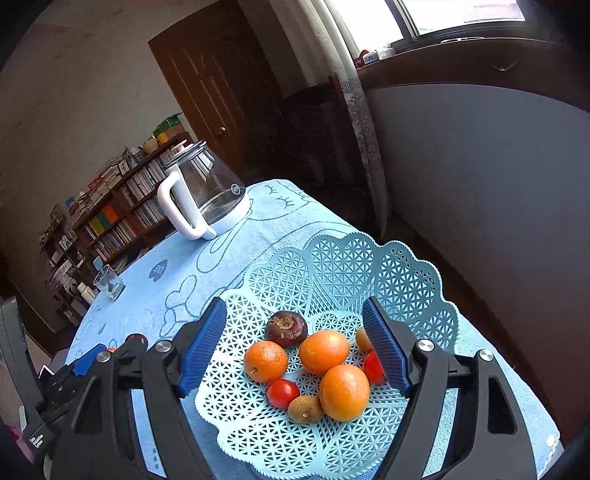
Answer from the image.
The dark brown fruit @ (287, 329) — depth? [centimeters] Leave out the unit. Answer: 19.9
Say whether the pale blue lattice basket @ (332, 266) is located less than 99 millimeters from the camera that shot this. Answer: No
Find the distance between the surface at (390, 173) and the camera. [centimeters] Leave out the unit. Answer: 99.9
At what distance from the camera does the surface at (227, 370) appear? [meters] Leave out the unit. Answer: 0.181
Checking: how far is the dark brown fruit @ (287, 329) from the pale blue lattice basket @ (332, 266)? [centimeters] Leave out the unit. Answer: 7.9
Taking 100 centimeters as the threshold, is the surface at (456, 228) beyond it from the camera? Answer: No
